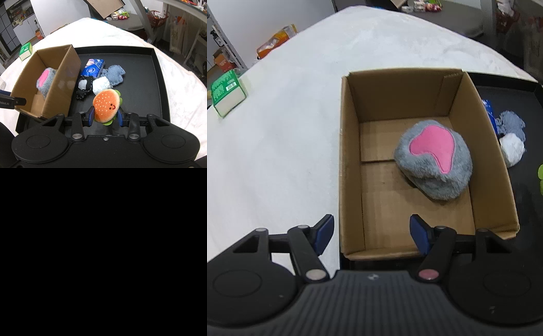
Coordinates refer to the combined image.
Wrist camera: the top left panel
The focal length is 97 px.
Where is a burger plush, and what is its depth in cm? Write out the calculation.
Pixel: (106, 105)
Opposite edges: (98, 122), (113, 89)
Size in pixels = sqrt((113 - 98)^2 + (122 - 89)^2) = 36 px
Physical size ≈ 5.1 cm
Distance = focal length * physical size / size in pixels = 97 * 5.1 / 36 = 13.7 cm
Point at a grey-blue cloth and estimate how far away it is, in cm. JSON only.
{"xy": [115, 75], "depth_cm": 23.7}
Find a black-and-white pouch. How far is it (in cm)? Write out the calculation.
Pixel: (83, 88)
Opposite edges: (84, 97), (85, 76)
Size in pixels = sqrt((85 - 84)^2 + (97 - 76)^2) = 21 px
Physical size ≈ 5.4 cm
Distance = focal length * physical size / size in pixels = 97 * 5.4 / 21 = 24.9 cm
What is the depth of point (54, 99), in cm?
16.0
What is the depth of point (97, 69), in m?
0.25
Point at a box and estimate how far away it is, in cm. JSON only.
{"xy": [62, 90], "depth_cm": 18.2}
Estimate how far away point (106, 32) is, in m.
0.40
